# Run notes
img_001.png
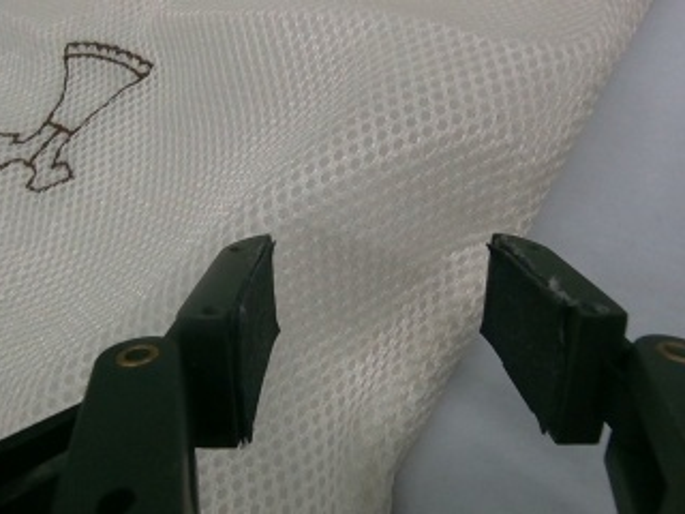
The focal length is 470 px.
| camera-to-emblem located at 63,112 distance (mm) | 204 |
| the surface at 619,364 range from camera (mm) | 71 |
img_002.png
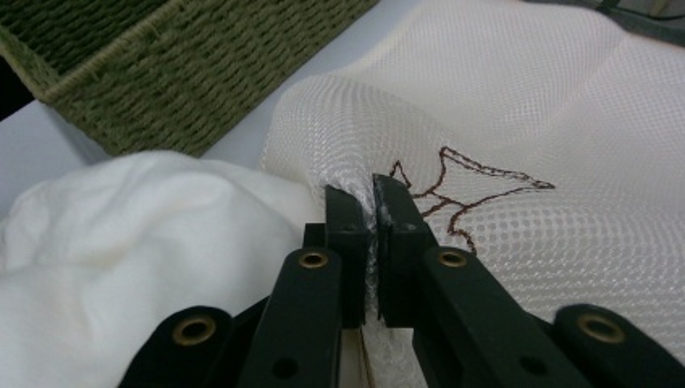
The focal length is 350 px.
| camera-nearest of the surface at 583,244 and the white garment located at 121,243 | surface at 583,244 |
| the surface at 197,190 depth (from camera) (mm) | 160 |
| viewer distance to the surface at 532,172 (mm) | 240 |
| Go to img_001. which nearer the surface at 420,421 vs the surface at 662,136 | surface at 420,421 |
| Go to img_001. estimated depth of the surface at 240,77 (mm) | 178 |
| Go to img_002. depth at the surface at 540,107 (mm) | 270 |
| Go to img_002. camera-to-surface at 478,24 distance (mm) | 306 |
